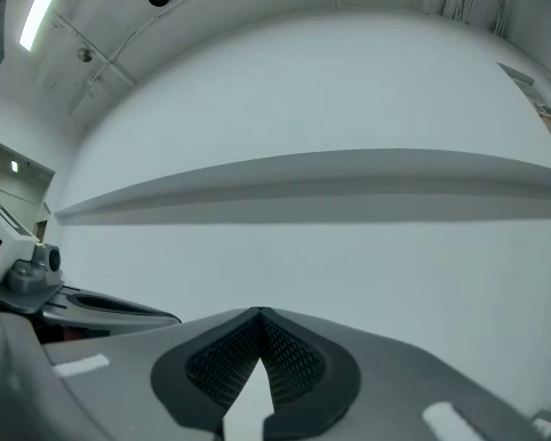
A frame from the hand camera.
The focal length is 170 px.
camera to pixel <196, 150> longer than camera to pixel <125, 250>? Reply YES or NO.
Answer:
NO
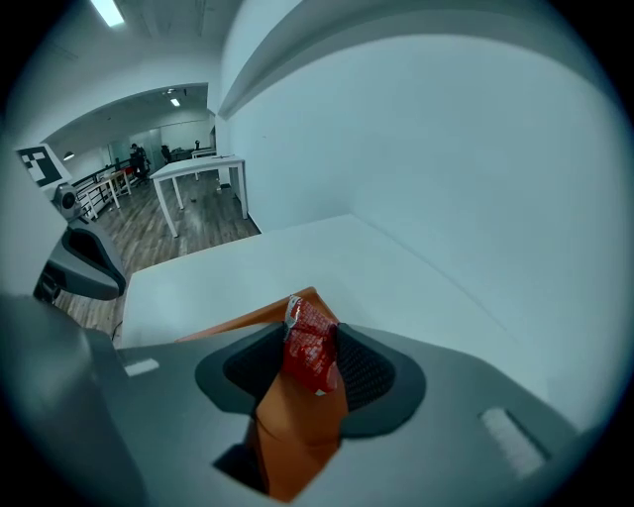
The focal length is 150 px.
camera to pixel <224, 170> longer than camera to pixel <402, 314>? Reply YES or NO.
Answer:
YES
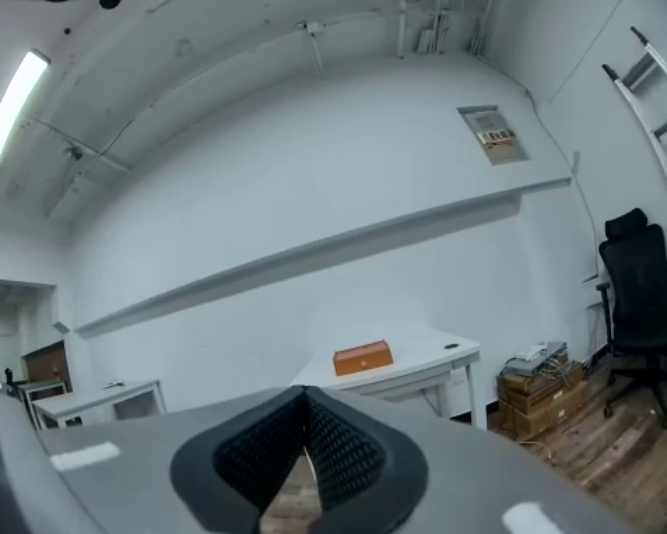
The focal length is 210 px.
camera to pixel <400, 341> longer than camera to pixel <281, 249>? Reply YES or NO.
Answer:
NO
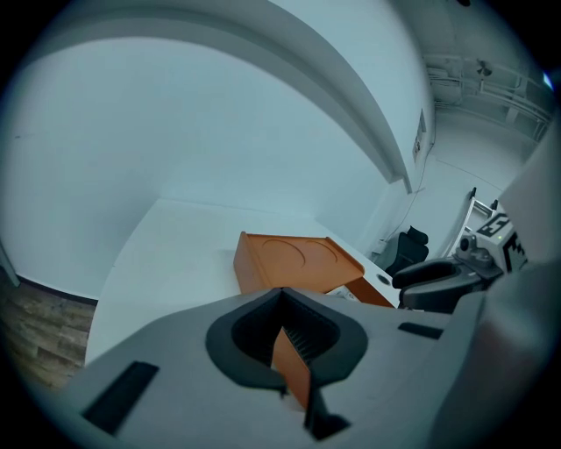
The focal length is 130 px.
camera to pixel <300, 285> longer than camera to pixel <260, 172>? Reply YES or NO.
Answer:
NO
